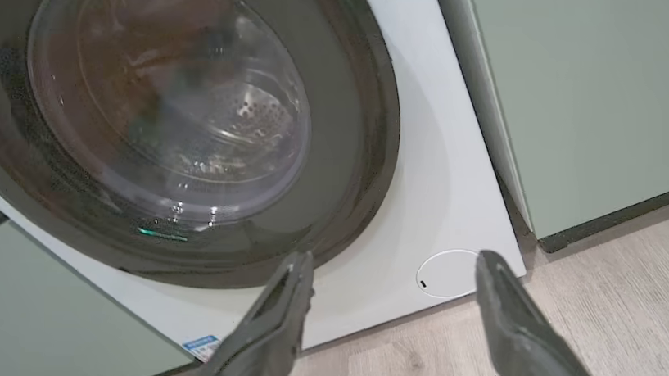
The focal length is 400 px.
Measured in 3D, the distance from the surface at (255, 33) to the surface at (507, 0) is 27.2 cm.
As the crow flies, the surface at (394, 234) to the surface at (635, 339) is 36.3 cm.
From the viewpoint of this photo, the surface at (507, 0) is 41.0 cm away.
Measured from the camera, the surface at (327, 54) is 41.5 cm away.
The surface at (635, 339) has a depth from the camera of 49.4 cm.
